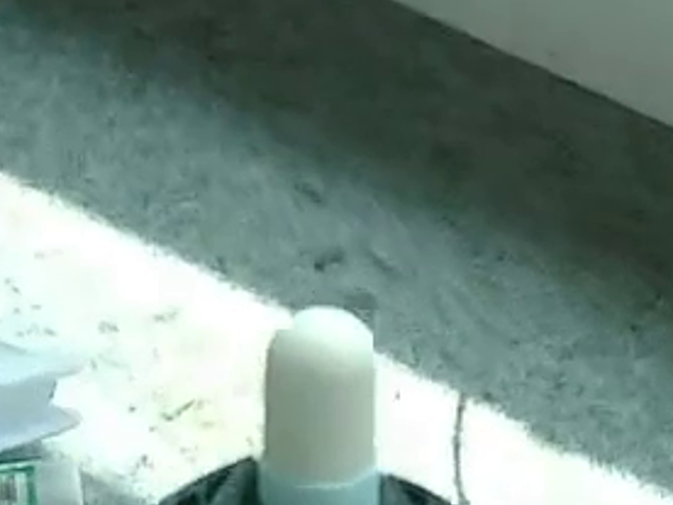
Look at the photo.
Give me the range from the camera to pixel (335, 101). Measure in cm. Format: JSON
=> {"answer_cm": 43.4}
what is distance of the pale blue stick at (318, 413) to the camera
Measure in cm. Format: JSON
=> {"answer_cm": 11.3}
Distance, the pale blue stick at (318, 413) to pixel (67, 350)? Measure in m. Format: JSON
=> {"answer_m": 0.254}
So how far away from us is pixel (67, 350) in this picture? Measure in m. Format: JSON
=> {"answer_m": 0.352}
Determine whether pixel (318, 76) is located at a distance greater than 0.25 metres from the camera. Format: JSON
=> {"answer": true}
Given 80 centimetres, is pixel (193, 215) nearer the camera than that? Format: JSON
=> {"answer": true}
